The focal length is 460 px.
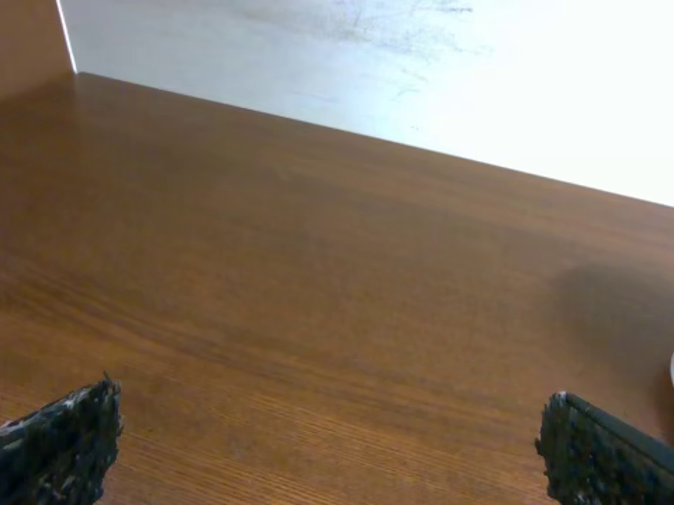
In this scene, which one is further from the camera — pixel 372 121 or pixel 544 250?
pixel 372 121

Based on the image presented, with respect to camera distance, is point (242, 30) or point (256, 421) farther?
point (242, 30)

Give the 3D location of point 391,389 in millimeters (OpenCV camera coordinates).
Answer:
(35, 89, 294)

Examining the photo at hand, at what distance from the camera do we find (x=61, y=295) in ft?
1.058

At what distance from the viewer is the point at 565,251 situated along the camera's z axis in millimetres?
452

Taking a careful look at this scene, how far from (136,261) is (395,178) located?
0.296 metres

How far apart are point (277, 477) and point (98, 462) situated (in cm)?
17.2

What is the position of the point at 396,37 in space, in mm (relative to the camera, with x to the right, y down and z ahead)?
(71, -255, 539)

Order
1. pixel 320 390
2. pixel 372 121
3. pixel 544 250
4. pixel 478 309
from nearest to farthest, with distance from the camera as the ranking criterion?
pixel 320 390 → pixel 478 309 → pixel 544 250 → pixel 372 121

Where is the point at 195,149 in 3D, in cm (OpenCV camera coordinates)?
(-16.3, -11.9, 52.6)

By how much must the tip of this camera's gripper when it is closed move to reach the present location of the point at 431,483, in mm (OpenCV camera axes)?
(52, 93, 153)

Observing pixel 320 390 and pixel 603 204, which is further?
pixel 603 204

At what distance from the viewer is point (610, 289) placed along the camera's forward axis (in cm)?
41.0

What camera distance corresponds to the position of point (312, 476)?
0.243 meters

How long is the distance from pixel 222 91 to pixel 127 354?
0.450 metres

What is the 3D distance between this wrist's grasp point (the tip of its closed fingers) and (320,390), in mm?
199

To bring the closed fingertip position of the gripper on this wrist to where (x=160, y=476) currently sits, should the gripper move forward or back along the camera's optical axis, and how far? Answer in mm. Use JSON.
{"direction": "forward", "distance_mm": 138}

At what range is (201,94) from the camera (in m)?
0.644

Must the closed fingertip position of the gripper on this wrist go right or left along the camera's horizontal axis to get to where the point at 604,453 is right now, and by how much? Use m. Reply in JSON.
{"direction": "right", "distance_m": 0.047}

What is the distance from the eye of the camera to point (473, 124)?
1.880 ft

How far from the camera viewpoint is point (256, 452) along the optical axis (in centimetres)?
25.0

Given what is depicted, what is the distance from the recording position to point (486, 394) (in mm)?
300

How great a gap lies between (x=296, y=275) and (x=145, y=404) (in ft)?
0.495

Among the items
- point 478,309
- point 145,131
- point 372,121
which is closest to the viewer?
point 478,309

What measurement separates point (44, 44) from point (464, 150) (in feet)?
1.912

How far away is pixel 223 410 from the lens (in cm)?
26.8

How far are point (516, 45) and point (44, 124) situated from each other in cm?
55.0
